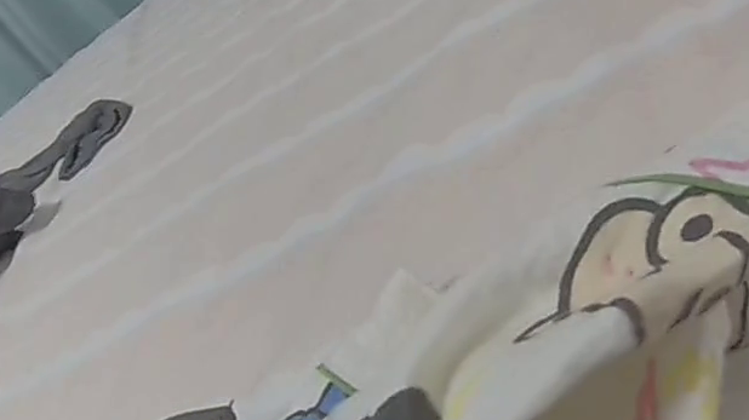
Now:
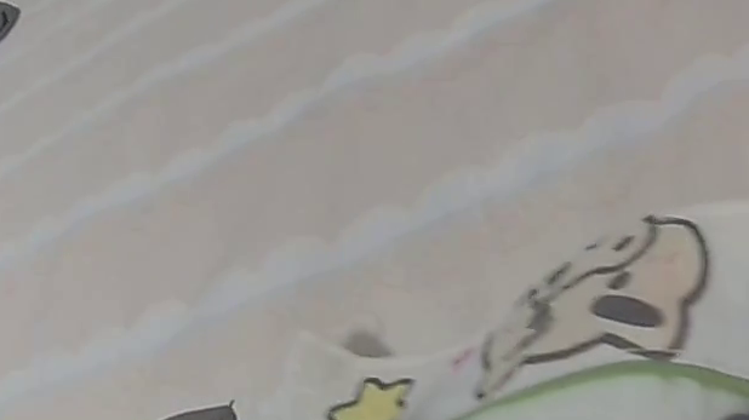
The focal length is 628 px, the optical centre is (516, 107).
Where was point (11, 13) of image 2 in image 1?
[124, 111]
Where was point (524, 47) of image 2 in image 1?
[575, 129]
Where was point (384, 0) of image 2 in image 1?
[444, 87]
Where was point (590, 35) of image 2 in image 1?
[644, 111]
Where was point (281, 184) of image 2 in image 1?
[334, 280]
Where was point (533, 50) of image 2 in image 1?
[584, 131]
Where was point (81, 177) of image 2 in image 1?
[165, 269]
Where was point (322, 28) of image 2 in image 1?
[386, 118]
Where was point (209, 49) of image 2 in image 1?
[285, 142]
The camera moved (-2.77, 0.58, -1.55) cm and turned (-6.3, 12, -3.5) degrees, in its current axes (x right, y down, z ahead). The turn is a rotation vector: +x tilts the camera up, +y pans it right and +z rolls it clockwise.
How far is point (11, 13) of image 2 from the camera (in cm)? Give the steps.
Match in image 1: (124, 111)
Lens distortion: too large to triangulate
Depth ≈ 46.9 cm
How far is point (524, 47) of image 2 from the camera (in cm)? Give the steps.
Match in image 1: (575, 129)
Lens distortion: small
Corrected for the turn = (575, 129) rotated by (6.3, -12, 3.5) degrees = (444, 59)
Disparity in x = 444 - 524 = -80 px
Pixels from centre = 444 - 516 = -72 px
Depth = (focal length · move right - pixels from centre · move ahead) / disparity = (628 · (-2.77) - (-72) · (-1.55)) / (-80) = (-1739.56 - 111.6) / (-80) = -1851.16 / (-80) = 23.1 cm
